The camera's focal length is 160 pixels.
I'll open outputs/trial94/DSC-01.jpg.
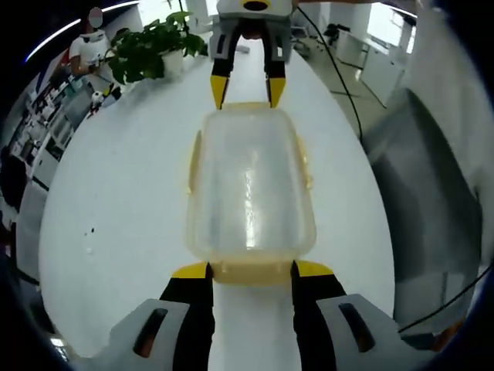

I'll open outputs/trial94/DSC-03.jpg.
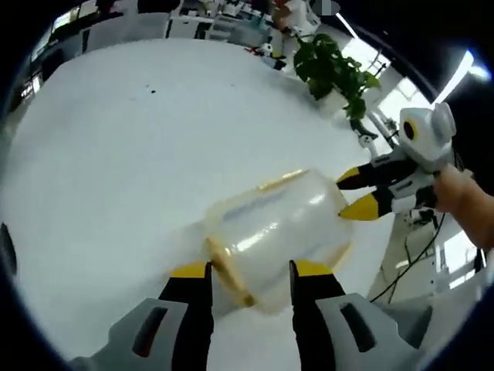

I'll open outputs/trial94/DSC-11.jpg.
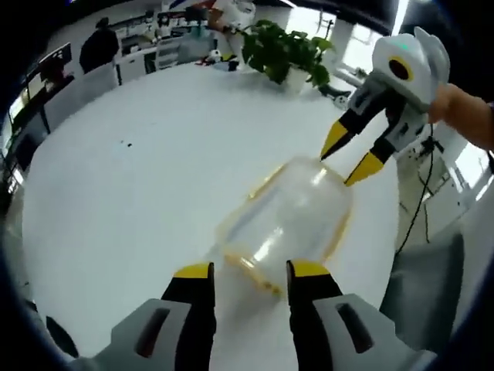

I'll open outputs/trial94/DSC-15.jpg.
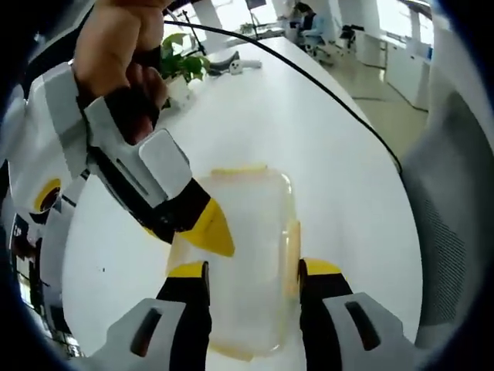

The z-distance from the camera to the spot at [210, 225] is 3.7 inches.
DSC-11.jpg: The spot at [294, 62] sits 17.4 inches from the camera.
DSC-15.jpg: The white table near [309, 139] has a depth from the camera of 10.4 inches.
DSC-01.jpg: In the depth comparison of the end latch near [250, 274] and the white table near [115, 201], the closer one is the end latch.
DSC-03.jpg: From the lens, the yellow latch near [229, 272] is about 4.3 inches away.
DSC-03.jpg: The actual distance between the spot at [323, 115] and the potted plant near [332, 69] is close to 7.4 inches.
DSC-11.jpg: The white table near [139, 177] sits 9.5 inches from the camera.
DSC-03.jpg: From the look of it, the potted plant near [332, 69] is 15.0 inches from the camera.
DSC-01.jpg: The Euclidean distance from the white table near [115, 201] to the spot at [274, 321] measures 14.0 inches.
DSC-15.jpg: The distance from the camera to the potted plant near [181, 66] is 15.7 inches.
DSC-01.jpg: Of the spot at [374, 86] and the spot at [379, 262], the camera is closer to the spot at [379, 262].
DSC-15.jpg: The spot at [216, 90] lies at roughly 19.4 inches from the camera.
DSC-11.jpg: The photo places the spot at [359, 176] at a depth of 5.8 inches.
